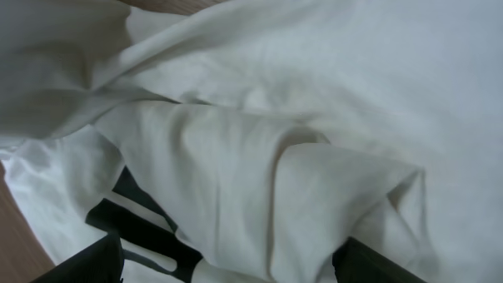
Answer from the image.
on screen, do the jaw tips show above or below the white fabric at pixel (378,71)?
The jaw tips appear below the white fabric at pixel (378,71) in the image.
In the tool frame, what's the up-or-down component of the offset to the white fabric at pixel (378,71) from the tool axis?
Approximately 5.2 centimetres up.
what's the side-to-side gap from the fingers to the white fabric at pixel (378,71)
Approximately 6.8 centimetres to the right.
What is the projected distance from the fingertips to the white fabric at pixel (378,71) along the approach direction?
Around 5.9 centimetres to go.
